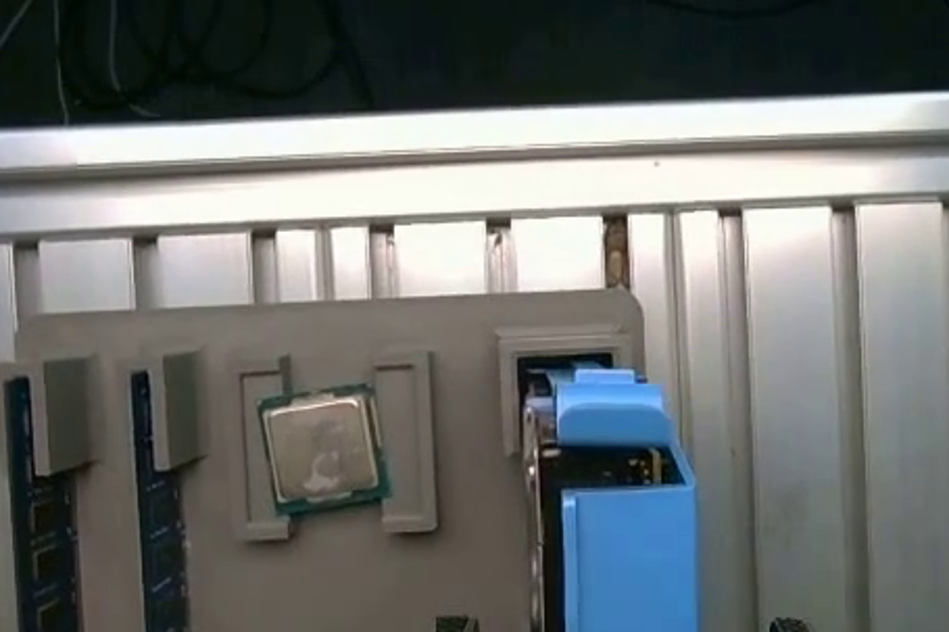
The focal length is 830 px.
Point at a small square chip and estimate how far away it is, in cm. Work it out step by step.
Location: (324, 447)
Opposite edges: (269, 458), (380, 439)
Span in the image = √((380 − 269)² + (458 − 439)²) = 113 px
True span ≈ 3.5 cm
Depth = focal length × true span / span in the image = 830 × 3.5 / 113 = 25.7 cm
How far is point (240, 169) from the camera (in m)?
0.277
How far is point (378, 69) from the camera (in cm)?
109.8
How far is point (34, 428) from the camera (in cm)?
24.4
